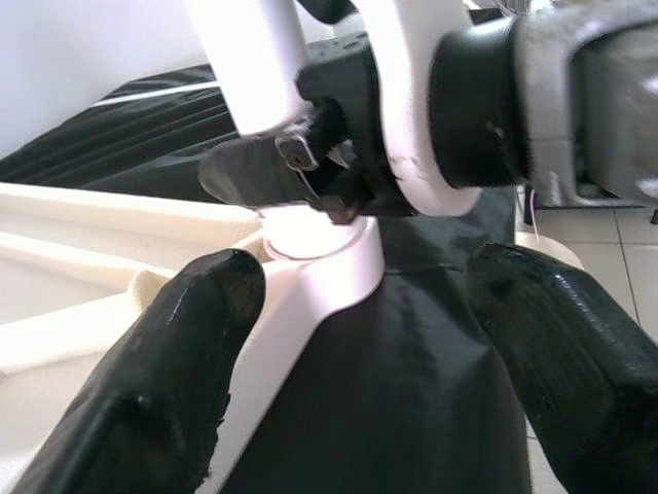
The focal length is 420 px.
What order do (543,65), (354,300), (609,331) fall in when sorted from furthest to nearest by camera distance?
(354,300) → (543,65) → (609,331)

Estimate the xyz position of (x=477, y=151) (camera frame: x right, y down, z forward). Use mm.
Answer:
(36, -24, 105)

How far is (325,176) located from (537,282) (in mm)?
71

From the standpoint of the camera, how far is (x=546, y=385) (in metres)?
0.072

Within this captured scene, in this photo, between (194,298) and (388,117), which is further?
(388,117)

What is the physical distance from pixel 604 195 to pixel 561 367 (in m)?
0.052

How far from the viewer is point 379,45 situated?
98mm

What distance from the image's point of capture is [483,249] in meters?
0.094

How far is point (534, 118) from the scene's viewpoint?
3.88 inches

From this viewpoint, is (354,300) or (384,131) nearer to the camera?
(384,131)

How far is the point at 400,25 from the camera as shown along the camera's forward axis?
9.4 centimetres

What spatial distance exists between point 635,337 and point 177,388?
0.068 meters

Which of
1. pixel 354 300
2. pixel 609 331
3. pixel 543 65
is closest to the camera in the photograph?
pixel 609 331

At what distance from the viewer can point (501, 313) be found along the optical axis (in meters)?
0.086

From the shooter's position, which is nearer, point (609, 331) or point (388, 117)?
point (609, 331)

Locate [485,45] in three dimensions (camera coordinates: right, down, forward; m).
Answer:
(0.036, -0.047, 0.098)

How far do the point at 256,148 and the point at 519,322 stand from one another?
0.308 feet

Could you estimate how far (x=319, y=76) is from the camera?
0.384 feet

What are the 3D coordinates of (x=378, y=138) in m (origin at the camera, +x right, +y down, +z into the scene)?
(0.012, -0.029, 0.113)

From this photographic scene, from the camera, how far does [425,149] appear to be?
0.353ft

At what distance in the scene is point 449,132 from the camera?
0.104 m
